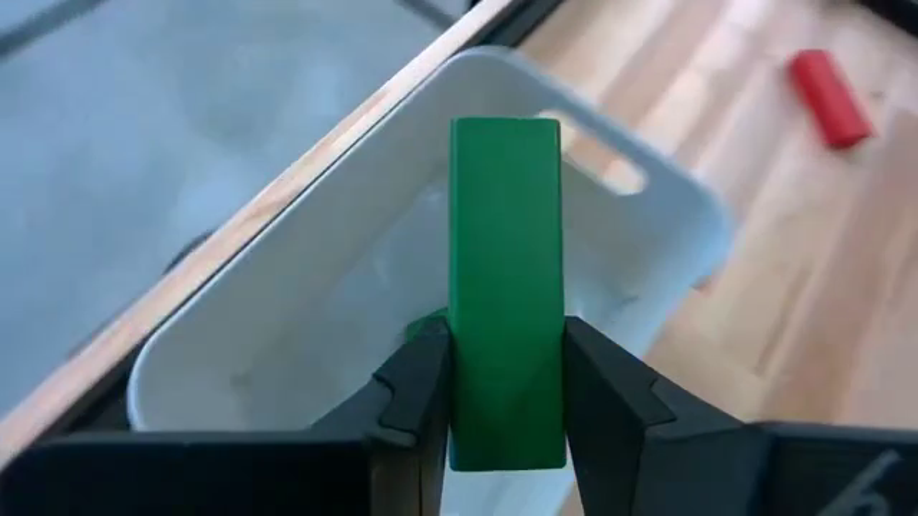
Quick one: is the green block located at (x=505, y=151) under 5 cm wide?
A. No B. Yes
B
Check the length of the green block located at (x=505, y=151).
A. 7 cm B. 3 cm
A
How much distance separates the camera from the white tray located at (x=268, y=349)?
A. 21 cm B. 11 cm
A
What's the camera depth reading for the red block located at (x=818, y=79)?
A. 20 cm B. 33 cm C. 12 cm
B
